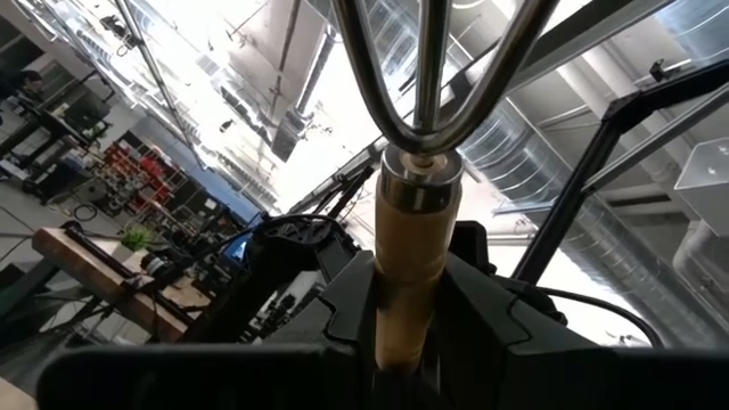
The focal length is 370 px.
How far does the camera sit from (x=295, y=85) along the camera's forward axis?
4.12 metres

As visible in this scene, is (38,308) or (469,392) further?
(38,308)

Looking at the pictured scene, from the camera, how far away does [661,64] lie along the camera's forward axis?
66.45 inches

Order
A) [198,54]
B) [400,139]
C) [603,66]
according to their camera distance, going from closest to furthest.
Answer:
[400,139]
[603,66]
[198,54]

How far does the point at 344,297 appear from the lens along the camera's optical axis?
0.242 feet

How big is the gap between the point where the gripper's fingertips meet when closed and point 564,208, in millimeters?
635

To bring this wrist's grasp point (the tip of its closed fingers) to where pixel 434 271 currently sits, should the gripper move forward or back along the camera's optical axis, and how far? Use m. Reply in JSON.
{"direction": "back", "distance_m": 0.023}

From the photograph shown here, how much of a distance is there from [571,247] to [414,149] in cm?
279.7

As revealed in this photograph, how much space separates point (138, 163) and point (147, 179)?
0.27 meters

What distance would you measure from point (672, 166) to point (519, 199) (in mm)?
875

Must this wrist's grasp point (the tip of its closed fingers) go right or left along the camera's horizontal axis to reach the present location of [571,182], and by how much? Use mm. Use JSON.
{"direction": "right", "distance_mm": 365}

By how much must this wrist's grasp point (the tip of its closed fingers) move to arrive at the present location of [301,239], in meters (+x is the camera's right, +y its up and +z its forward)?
(-0.094, -0.022, 0.364)

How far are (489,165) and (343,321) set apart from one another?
2.63 m

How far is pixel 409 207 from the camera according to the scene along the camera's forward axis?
0.243 feet

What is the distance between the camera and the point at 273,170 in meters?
5.38

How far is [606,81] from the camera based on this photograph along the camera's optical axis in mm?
1753

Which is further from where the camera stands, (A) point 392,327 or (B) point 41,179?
(B) point 41,179

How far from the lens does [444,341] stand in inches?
3.21

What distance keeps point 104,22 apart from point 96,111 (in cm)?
121.7

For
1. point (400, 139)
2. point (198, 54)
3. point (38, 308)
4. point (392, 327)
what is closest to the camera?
point (400, 139)

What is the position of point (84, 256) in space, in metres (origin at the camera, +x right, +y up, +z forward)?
(-1.042, -0.180, 1.348)

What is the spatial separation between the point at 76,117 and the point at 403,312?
662.9 centimetres

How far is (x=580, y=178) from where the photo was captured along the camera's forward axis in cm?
67.0

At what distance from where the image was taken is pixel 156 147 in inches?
215.34

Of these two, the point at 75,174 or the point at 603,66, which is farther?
the point at 75,174

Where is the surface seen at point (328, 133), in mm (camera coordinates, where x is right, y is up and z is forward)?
(-426, 826, 4112)

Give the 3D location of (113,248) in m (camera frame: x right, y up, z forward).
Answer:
(-1.101, -0.177, 1.588)
